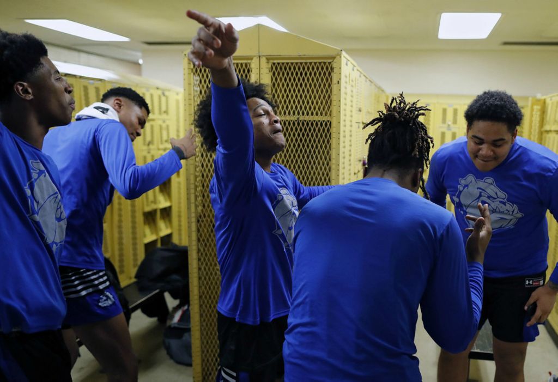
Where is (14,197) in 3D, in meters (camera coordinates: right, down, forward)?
(-0.72, 0.02, 1.17)

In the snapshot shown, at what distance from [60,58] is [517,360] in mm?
8084

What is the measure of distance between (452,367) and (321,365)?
1.42 metres

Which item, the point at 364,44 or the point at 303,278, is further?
the point at 364,44

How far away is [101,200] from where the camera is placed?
79.0 inches

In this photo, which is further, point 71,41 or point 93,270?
point 71,41

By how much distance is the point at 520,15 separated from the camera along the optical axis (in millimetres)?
4441

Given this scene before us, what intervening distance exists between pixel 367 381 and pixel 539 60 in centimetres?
688

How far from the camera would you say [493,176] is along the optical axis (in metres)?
1.96

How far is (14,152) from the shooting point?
1.22 meters

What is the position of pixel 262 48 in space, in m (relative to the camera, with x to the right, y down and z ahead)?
(-0.09, -0.76, 2.29)

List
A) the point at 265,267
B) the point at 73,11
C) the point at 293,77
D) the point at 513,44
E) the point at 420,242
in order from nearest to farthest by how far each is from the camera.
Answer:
the point at 420,242 → the point at 265,267 → the point at 293,77 → the point at 73,11 → the point at 513,44

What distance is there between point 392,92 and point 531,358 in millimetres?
4462

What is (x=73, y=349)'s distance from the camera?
2.19 m

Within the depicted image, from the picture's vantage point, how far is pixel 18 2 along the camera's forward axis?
14.5ft

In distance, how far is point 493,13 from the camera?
443cm

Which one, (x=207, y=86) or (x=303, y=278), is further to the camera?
(x=207, y=86)

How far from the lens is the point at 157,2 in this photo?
14.2ft

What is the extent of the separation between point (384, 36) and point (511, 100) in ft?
13.6

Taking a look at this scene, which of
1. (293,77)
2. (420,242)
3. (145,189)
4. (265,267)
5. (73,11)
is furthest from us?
(73,11)

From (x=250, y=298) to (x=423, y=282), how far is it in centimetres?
65

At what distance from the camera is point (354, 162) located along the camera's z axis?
2.99 metres

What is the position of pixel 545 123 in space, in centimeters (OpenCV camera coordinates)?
(241, -61, 388)
